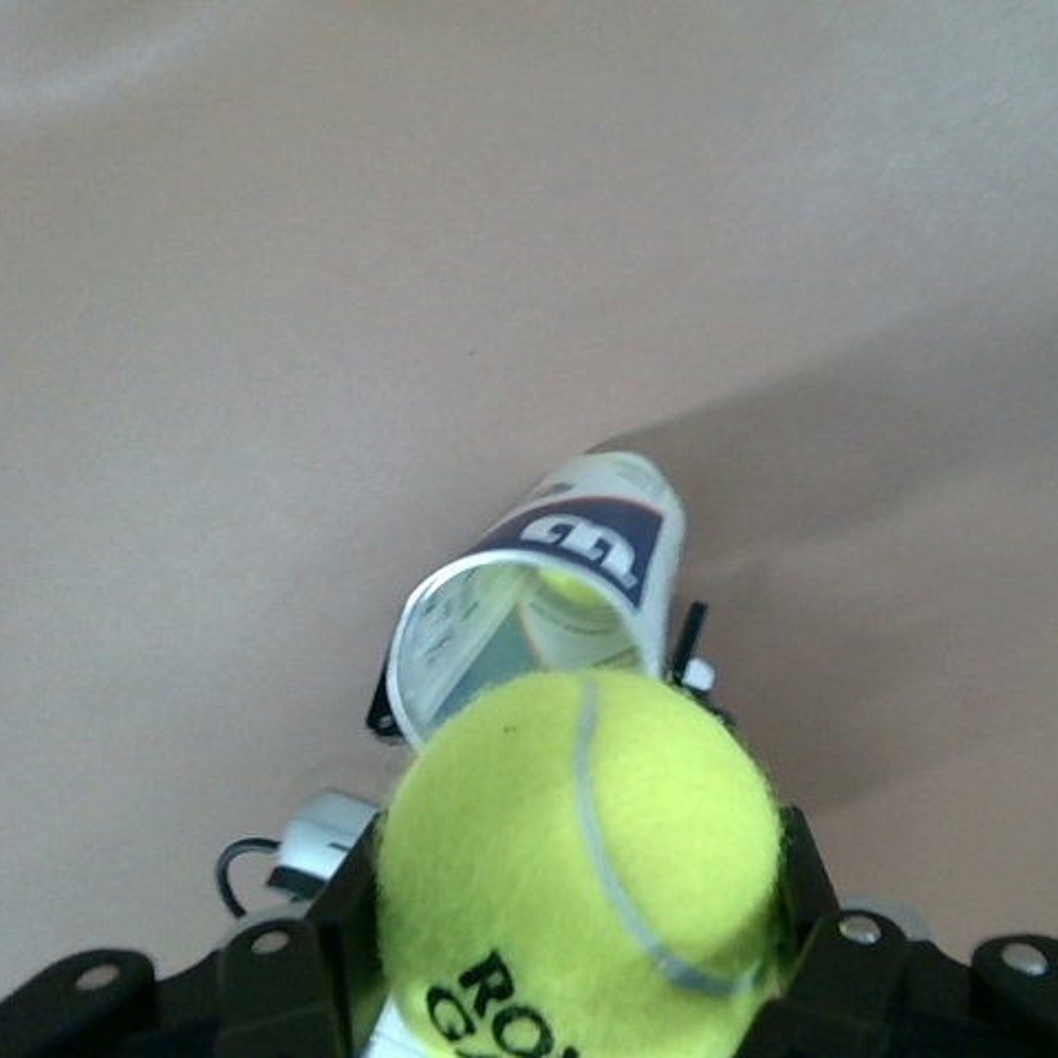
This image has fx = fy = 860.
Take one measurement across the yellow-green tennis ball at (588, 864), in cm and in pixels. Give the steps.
True span ~ 6.0 cm
Endpoints: (378, 864), (779, 864)
Apparent span = 779 - 378 = 401 px
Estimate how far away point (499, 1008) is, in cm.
10.9
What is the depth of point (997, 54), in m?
0.368
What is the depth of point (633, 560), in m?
0.278
